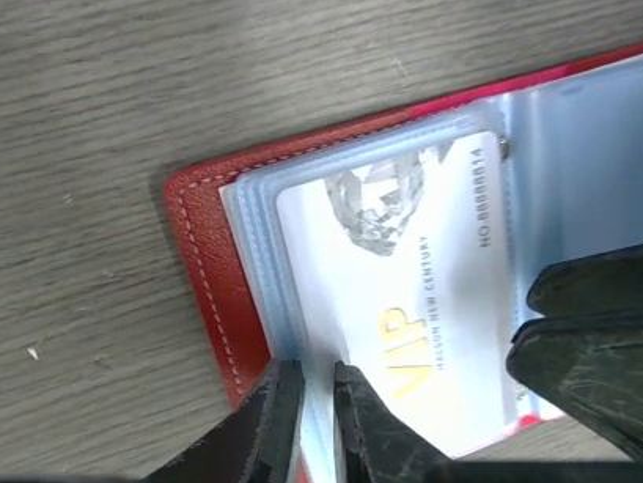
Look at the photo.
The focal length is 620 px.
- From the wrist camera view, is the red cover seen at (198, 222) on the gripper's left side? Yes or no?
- Yes.
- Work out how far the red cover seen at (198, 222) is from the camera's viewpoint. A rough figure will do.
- 5 inches.
